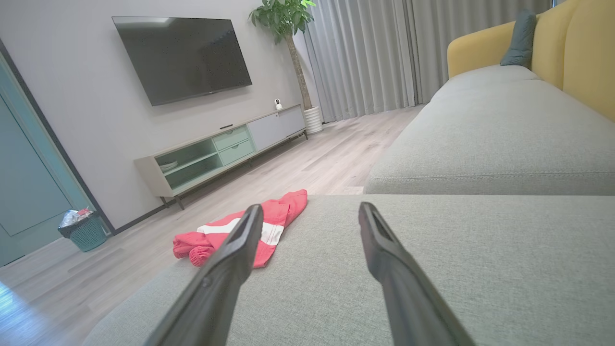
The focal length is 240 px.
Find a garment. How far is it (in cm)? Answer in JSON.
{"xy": [197, 244], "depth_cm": 41.1}
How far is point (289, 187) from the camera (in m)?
1.741
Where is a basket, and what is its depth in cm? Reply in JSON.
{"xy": [86, 234], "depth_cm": 169.7}
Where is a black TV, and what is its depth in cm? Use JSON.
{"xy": [184, 51], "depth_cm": 224.3}
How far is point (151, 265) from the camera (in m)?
1.283
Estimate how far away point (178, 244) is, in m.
0.444
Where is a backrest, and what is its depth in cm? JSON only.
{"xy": [554, 19], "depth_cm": 111.0}
